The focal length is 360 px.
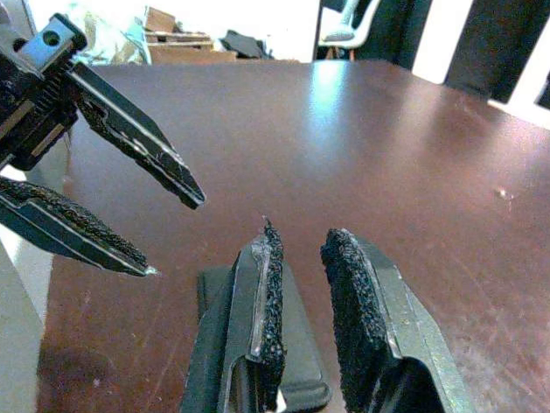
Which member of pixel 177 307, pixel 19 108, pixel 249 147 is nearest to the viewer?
pixel 19 108

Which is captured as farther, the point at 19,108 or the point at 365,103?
the point at 365,103

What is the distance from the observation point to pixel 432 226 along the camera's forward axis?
306mm

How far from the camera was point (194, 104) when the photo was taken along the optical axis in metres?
0.51

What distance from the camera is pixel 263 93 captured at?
1.895ft

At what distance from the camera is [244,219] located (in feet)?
0.95

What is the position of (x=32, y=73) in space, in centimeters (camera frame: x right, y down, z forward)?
(-9.5, -5.2, 13.8)

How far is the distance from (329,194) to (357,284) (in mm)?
261

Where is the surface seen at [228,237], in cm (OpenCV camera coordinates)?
(-3.5, 2.3, 26.8)

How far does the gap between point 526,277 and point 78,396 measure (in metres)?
0.29

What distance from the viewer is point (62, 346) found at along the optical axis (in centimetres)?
18.0

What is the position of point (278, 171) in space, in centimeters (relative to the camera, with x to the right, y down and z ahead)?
(0.4, -3.7, 36.7)

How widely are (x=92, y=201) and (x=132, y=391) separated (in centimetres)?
17.3

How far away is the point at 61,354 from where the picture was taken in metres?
0.18

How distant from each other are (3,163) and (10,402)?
0.10 m

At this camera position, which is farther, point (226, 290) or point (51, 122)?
point (51, 122)

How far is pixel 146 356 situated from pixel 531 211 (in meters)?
0.36

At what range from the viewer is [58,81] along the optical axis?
148 millimetres

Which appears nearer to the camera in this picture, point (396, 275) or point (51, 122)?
point (396, 275)

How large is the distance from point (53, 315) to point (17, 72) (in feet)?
0.41

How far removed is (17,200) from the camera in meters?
0.14

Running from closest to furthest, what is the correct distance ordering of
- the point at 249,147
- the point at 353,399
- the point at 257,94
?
the point at 353,399, the point at 249,147, the point at 257,94

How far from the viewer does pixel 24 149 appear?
0.15 m
